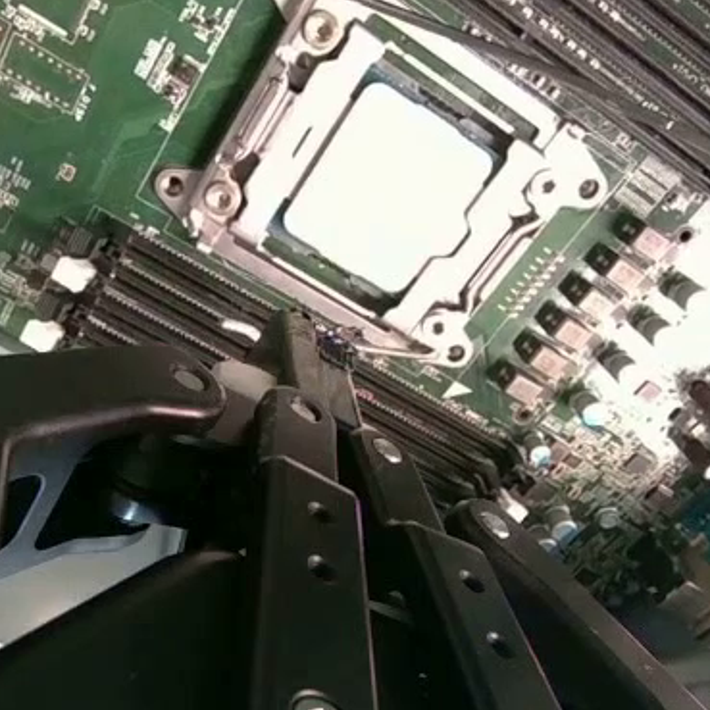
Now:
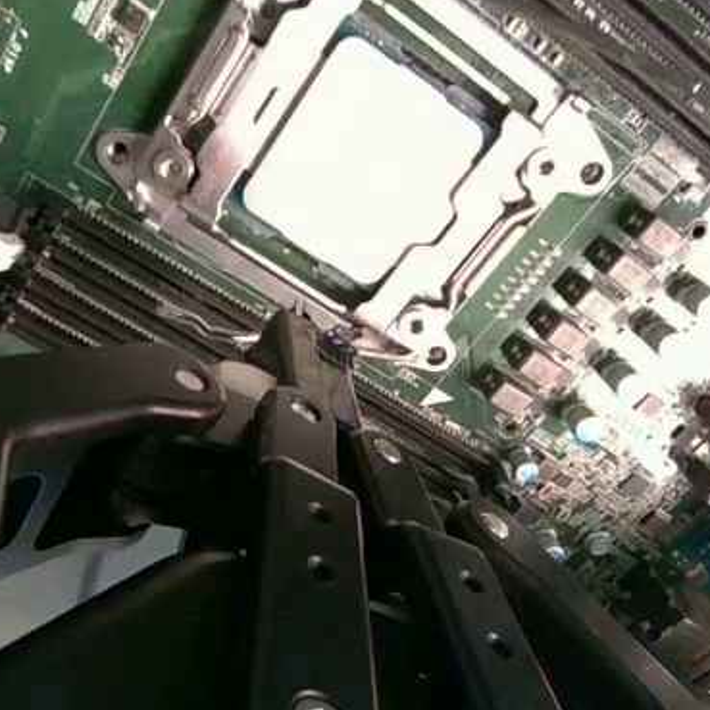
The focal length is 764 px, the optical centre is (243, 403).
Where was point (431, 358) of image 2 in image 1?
[452, 356]
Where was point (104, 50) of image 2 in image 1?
[161, 100]
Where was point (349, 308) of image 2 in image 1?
[378, 314]
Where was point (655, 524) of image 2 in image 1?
[658, 498]
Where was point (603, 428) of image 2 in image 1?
[607, 412]
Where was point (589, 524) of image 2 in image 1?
[598, 500]
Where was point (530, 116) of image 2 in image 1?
[532, 142]
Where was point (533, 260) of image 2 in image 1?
[540, 266]
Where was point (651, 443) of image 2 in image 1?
[651, 425]
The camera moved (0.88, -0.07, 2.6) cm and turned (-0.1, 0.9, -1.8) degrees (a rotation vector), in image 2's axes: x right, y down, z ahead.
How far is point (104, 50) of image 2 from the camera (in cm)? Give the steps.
Same point in image 1: (161, 100)
Lens distortion: small
With the camera's turn undone = (161, 100) rotated by (0.1, -0.9, 1.8) degrees = (158, 95)
Parallax in x = 158 − 104 = 54 px
Pixels from centre = 158 − 243 = -85 px
Depth = (focal length × move right − pixels from centre × move ahead) / parallax = (764 × 0.88 − (-85) × 2.6) / 54 = (672.32 − (-221)) / 54 = 893.32 / 54 = 16.5 cm
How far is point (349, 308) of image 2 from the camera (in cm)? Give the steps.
Same point in image 1: (378, 314)
Lens distortion: small
With the camera's turn undone = (378, 314) rotated by (0.1, -0.9, 1.8) degrees = (368, 317)
Parallax in x = 368 − 349 = 19 px
Pixels from centre = 368 − 243 = 125 px
Depth = (focal length × move right − pixels from centre × move ahead) / parallax = (764 × 0.88 − 125 × 2.6) / 19 = (672.32 − 325) / 19 = 347.32 / 19 = 18.3 cm
